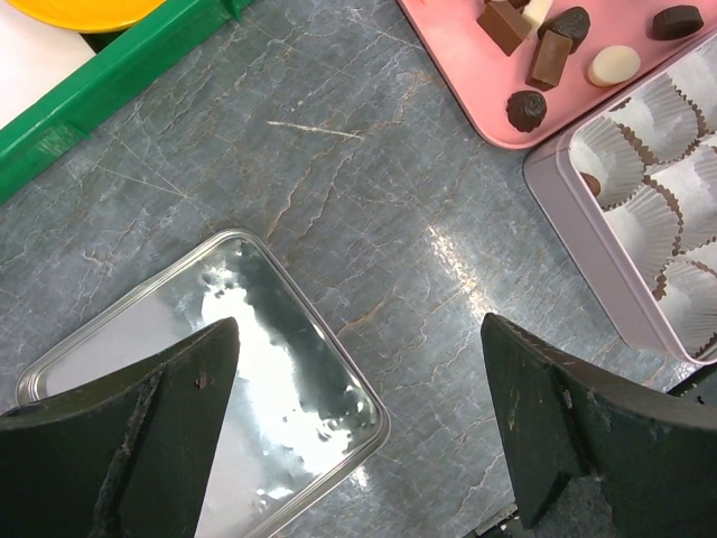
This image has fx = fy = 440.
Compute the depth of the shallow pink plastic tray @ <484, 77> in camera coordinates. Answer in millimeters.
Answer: Depth: 319 mm.
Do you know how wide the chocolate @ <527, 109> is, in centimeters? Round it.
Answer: Maybe 3 cm.
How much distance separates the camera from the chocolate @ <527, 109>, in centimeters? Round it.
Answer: Maybe 31 cm.
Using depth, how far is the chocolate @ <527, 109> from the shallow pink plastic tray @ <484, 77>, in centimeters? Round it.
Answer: I get 4 cm.
